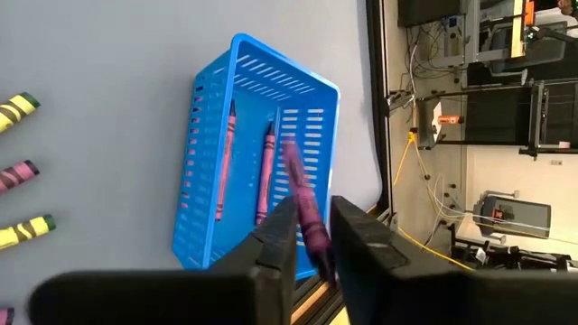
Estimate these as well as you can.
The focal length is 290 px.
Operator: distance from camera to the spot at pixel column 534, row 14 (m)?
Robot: 2.384 m
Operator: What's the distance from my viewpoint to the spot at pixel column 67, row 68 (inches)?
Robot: 5.9 in
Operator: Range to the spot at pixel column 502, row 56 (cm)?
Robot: 251.1 cm
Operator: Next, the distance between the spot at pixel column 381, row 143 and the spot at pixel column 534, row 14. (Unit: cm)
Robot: 296.5 cm
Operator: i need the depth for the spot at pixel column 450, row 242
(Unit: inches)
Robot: 160.8 in
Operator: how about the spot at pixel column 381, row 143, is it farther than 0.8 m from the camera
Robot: nope
